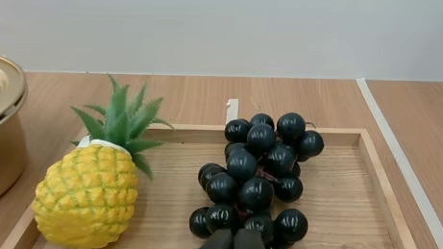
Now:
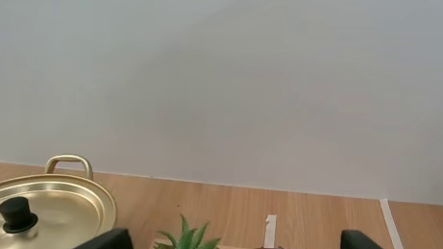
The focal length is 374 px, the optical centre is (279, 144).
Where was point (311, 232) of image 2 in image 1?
[280, 112]
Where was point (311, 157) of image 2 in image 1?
[275, 30]
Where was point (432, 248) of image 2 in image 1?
[418, 119]
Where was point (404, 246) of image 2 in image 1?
[387, 120]
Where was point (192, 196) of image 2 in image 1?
[137, 87]
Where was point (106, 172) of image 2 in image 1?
[32, 71]
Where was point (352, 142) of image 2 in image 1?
[321, 7]
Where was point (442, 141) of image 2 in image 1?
out of view
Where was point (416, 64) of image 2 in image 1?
out of view
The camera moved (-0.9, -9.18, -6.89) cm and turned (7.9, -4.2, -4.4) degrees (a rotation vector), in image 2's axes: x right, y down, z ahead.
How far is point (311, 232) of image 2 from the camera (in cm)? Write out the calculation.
In image 1: (280, 112)
Lens distortion: small
With the camera's turn undone = (280, 112) rotated by (-7.9, 4.2, 4.4) degrees = (308, 165)
Disparity in y = 165 - 232 = -67 px
Pixels from centre = 165 - 144 = 21 px
Depth = (focal length × move down - pixels from centre × move ahead) / disparity = (374 × (-9.18) - 21 × (-6.89)) / (-67) = (-3433.32 - (-144.69)) / (-67) = -3288.63 / (-67) = 49.1 cm
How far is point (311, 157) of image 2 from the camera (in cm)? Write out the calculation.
In image 1: (275, 30)
Lens distortion: small
With the camera's turn undone = (275, 30) rotated by (-7.9, 4.2, 4.4) degrees = (309, 85)
Disparity in y = 85 - 157 = -72 px
Pixels from centre = 85 - 144 = -59 px
Depth = (focal length × move down - pixels from centre × move ahead) / disparity = (374 × (-9.18) - (-59) × (-6.89)) / (-72) = (-3433.32 - 406.51) / (-72) = -3839.83 / (-72) = 53.3 cm
